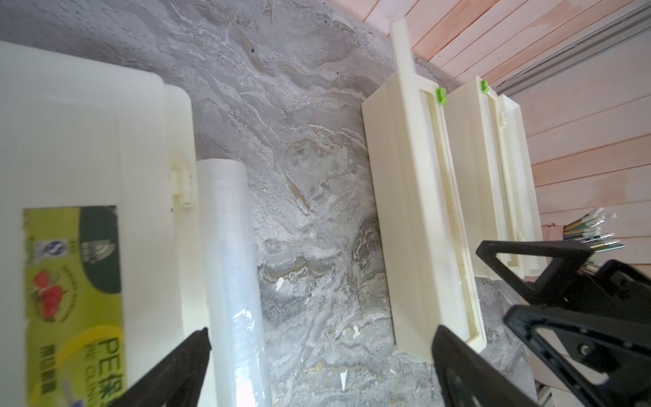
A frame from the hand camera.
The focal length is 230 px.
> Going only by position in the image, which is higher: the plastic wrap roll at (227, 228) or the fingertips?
The plastic wrap roll at (227, 228).
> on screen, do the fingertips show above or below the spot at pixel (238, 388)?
Above.
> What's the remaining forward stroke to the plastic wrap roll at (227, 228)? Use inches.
3.7 in.
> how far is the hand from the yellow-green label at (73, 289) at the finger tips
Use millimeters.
108 mm.
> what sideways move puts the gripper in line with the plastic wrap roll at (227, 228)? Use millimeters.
Left 74 mm.
